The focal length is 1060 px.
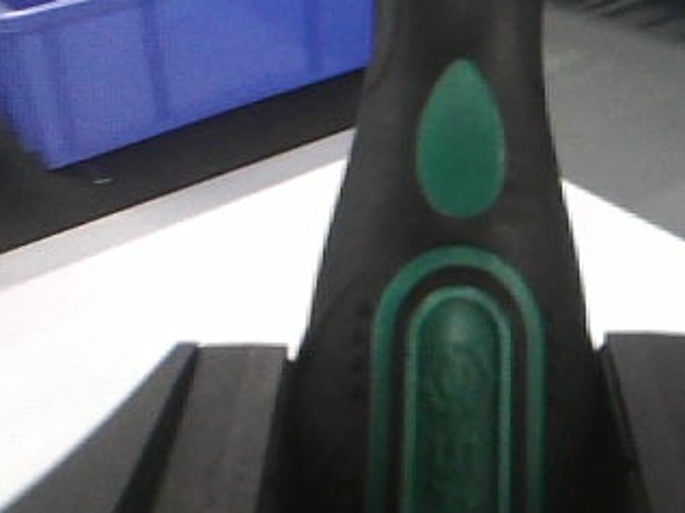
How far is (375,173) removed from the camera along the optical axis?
0.107 metres

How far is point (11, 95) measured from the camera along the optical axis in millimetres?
1085

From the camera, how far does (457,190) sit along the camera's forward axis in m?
0.104

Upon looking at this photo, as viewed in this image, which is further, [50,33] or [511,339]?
[50,33]

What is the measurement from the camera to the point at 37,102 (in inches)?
41.48

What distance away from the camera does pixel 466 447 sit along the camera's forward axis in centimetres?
9.9

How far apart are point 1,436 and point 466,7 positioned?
78.0cm

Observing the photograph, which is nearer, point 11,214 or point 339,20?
point 11,214

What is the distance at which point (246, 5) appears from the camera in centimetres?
112.5

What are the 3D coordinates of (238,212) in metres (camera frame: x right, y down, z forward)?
(-0.102, -0.044, 1.068)

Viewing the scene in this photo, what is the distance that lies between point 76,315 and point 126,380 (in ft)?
0.360

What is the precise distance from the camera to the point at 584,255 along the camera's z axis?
0.940m

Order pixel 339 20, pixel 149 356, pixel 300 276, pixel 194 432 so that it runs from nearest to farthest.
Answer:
1. pixel 194 432
2. pixel 149 356
3. pixel 300 276
4. pixel 339 20

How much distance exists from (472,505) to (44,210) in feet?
3.348

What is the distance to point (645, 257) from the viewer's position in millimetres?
940

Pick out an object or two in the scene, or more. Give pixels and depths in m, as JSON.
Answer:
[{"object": "screwdriver", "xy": [453, 167], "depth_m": 0.105}]

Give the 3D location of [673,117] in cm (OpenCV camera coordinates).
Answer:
(88.6, -36.9, 277.4)

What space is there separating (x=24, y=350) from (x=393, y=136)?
33.47 inches
